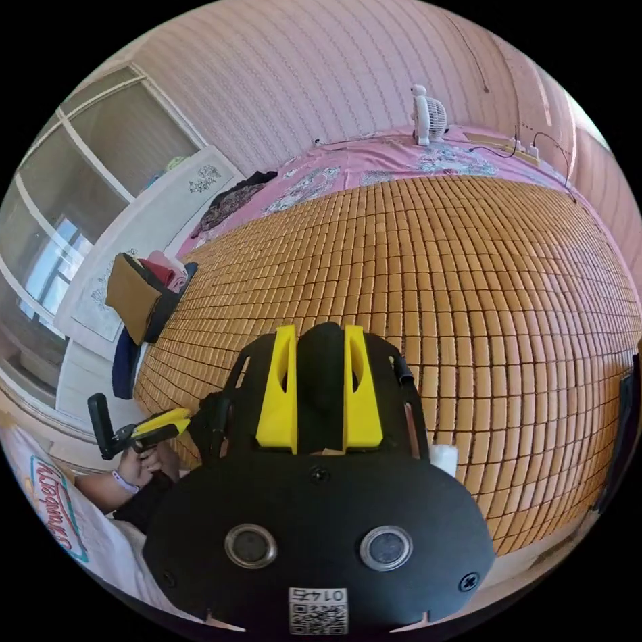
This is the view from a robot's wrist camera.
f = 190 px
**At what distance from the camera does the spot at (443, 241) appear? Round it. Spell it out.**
twenty-eight centimetres

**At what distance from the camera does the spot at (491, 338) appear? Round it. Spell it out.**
eighteen centimetres

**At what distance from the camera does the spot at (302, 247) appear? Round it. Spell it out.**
forty-two centimetres

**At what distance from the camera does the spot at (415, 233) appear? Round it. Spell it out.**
thirty-one centimetres

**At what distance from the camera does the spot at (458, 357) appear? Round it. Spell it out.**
nineteen centimetres

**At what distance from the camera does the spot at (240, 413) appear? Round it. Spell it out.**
seven centimetres

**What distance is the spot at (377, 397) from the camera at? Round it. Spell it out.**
seven centimetres

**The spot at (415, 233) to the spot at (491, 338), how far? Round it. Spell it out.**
twenty-three centimetres

